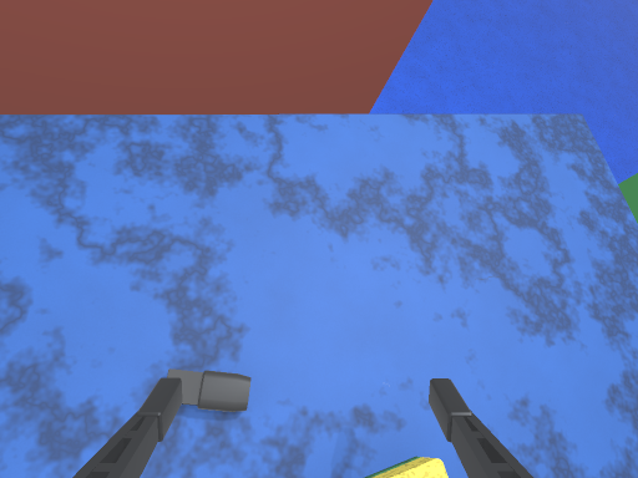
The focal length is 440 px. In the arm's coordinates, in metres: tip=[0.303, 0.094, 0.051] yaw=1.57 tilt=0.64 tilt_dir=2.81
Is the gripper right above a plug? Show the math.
Plug: pixel (213, 390)
Going straight down, the gripper lands at: (266, 404)
Error right in the picture ≈ -0.027 m
Error up in the picture ≈ 0.005 m
Picture right, in the arm's axes = (cos(yaw), sin(yaw)) = (cos(1.57), sin(1.57)) = (0.001, 1.000)
Picture up, in the arm's axes = (-sin(yaw), cos(yaw)) = (-1.000, 0.001)
Move = error right × picture right + error up × picture up = -0.027 × (0.001, 1.000) + 0.005 × (-1.000, 0.001) = (-0.005, -0.027) m
Goal = tip + move = (0.303, 0.094) + (-0.005, -0.027) = (0.298, 0.067) m
Distance to move = √((-0.005)² + (-0.027)²) = 0.027 m
Lined up (within 0.02 m)? 0.027 ≥ 0.02, so no
